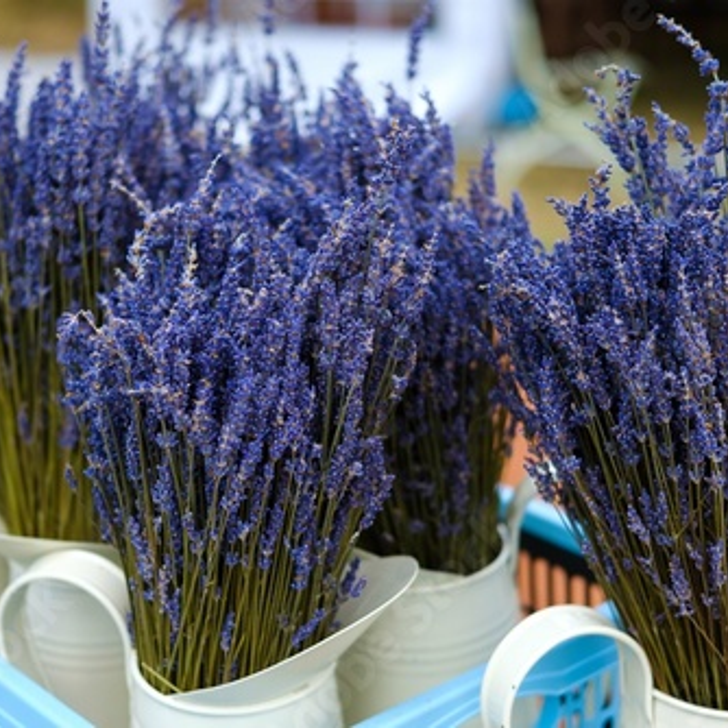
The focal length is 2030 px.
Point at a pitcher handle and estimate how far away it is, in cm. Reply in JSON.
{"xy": [70, 576], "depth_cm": 127.6}
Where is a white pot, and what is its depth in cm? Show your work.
Location: (434, 631)
Endpoints: (345, 711), (532, 493)
Size in the image = √((532 − 345)² + (711 − 493)²) = 287 px
Real size ≈ 18.8 cm
Depth = focal length × real size / size in the image = 2030 × 18.8 / 287 = 133.0 cm
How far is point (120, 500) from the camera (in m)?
1.224
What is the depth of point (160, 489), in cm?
117.5
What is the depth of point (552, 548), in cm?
148.9
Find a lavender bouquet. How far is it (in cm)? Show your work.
Location: (249, 408)
Endpoints: (188, 687), (288, 129)
Size in the image = √((288 − 188)² + (687 − 129)²) = 567 px
Real size ≈ 33.4 cm
Depth = focal length × real size / size in the image = 2030 × 33.4 / 567 = 119.6 cm
